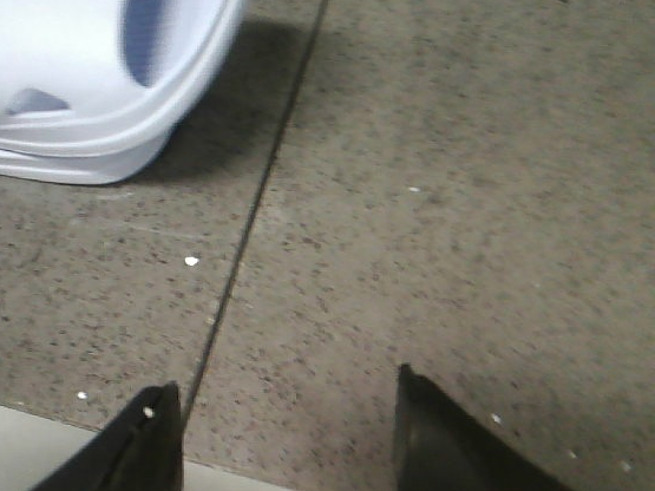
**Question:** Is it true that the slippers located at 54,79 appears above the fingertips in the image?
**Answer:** Yes.

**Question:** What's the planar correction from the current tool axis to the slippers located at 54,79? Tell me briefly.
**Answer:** Roughly 94mm left and 58mm up.

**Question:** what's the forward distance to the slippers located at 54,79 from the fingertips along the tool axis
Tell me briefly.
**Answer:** 154mm along the approach axis.

